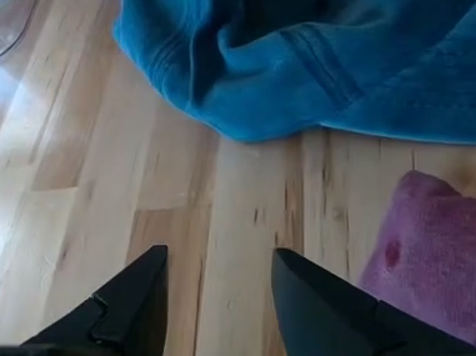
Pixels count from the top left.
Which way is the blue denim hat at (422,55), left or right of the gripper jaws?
Right.
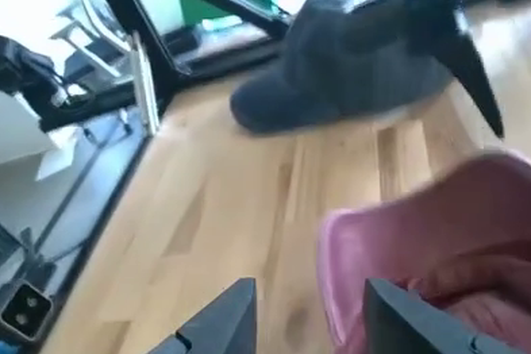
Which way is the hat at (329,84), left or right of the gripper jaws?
Right.
